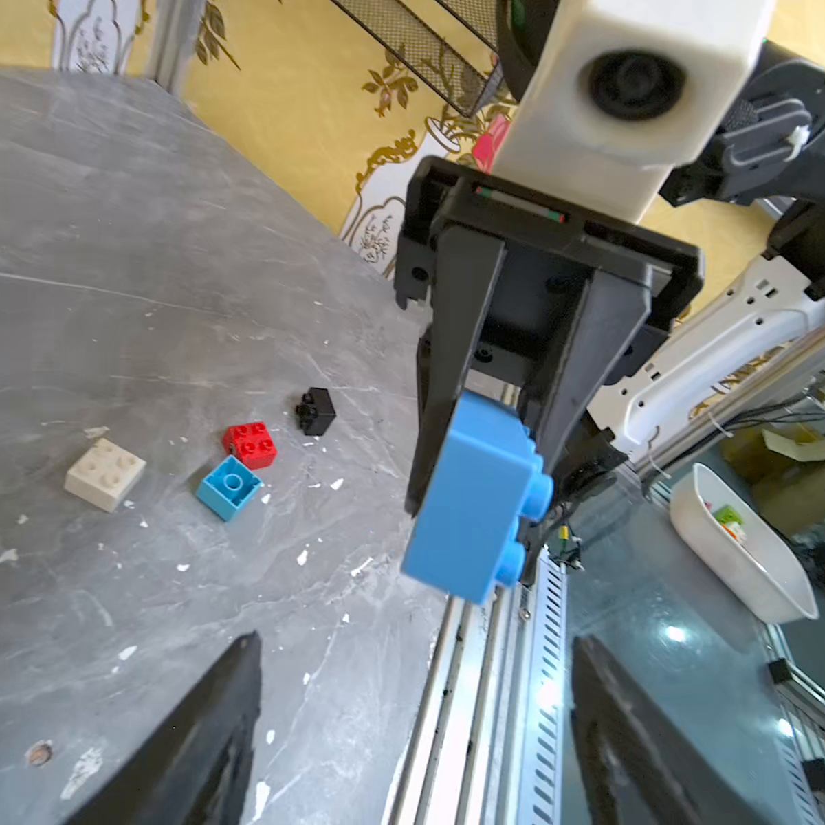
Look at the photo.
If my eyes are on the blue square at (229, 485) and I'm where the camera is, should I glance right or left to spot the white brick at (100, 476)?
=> Left
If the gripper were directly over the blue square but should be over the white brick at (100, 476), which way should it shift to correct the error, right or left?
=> Left
